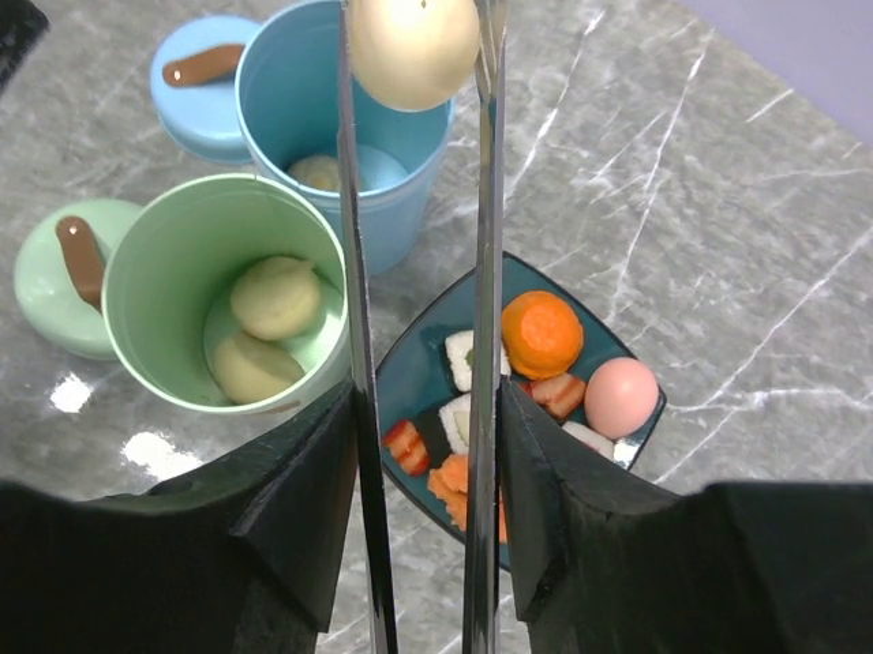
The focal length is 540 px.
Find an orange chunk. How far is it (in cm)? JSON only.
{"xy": [542, 334], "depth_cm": 37.0}
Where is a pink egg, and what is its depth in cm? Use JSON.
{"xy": [621, 395], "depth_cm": 36.6}
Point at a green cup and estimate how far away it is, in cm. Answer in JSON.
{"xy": [150, 266], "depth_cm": 25.5}
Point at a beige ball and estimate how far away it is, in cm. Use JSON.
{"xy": [413, 49], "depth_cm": 13.9}
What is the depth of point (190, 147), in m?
0.385
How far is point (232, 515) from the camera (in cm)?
6.4
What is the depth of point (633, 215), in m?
0.443
